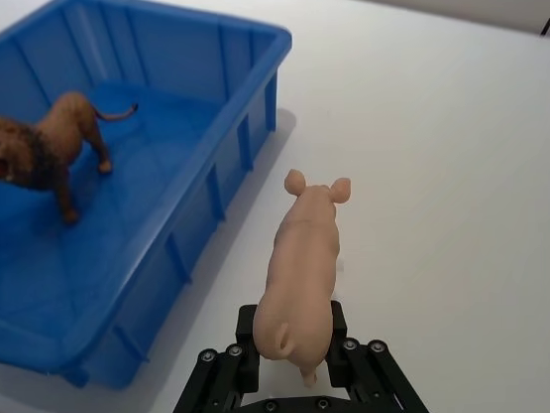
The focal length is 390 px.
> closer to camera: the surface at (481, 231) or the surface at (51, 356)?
The surface at (51, 356), it seems.
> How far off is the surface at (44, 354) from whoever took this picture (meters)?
I'd estimate 0.127 m.
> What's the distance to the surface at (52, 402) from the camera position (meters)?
The depth is 0.180 m.
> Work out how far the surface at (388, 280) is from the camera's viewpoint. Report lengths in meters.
The camera is 0.226 m from the surface at (388, 280).
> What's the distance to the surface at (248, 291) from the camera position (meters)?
The depth is 0.220 m.
